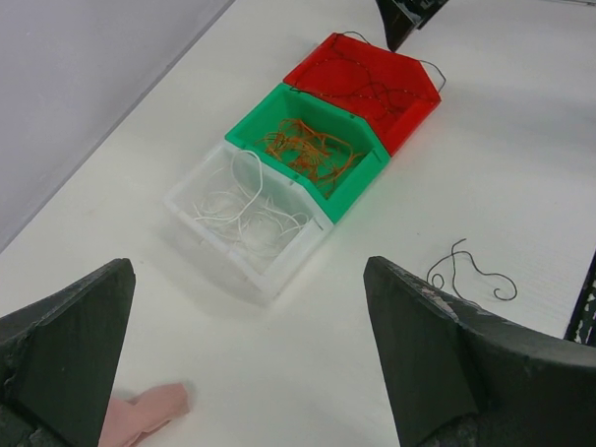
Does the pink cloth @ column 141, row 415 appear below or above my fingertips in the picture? below
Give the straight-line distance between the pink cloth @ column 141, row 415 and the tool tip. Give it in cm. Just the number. 35.7
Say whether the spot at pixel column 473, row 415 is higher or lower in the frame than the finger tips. lower
